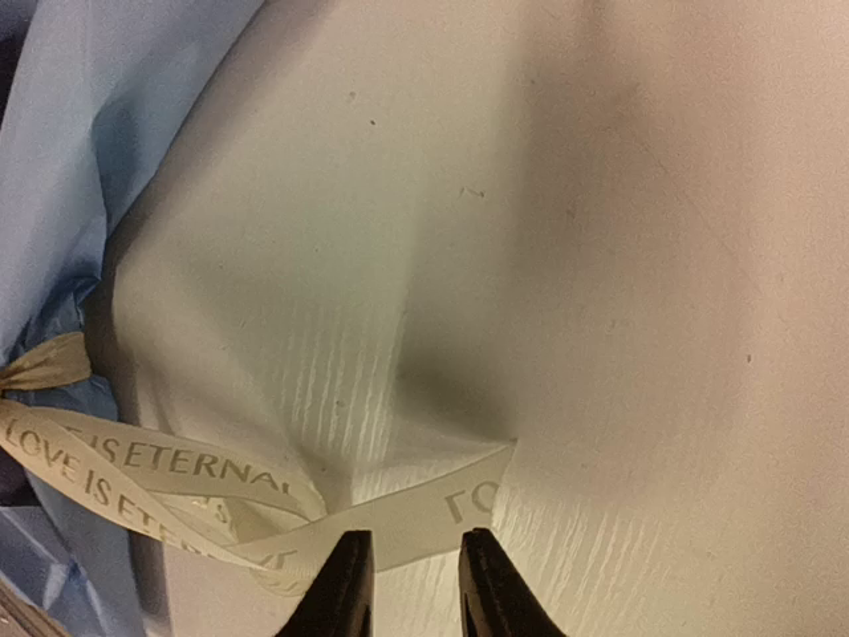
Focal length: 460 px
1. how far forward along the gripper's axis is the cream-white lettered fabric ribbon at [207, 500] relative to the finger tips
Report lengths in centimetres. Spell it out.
Two centimetres
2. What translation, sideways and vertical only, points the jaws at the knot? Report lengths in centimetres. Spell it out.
Fourteen centimetres left and one centimetre up
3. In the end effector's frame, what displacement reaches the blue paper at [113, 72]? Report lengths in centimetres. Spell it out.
Eight centimetres left, eleven centimetres up and five centimetres forward
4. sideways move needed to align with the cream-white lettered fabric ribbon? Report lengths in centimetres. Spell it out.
Six centimetres left
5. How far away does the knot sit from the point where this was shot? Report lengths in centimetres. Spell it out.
Fourteen centimetres
